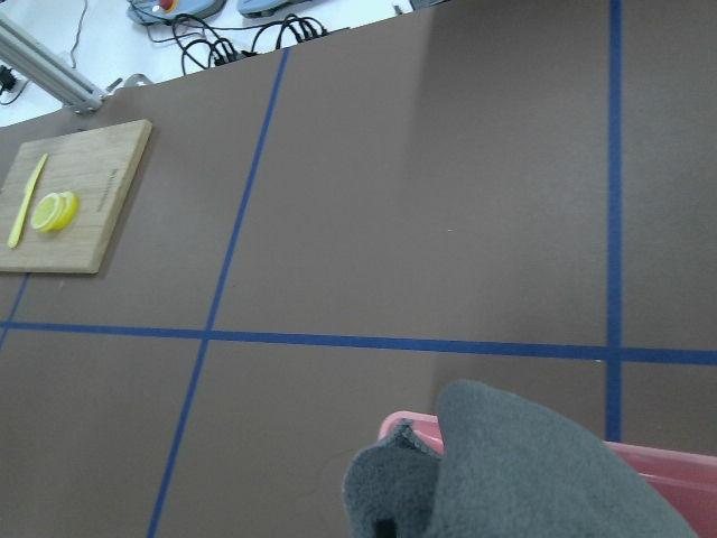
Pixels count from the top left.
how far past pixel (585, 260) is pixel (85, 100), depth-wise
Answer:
~441 mm
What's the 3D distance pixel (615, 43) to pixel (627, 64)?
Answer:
~28 mm
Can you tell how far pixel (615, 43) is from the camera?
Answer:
~472 mm
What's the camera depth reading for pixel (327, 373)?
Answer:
~483 mm
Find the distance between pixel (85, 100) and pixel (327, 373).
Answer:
~677 mm
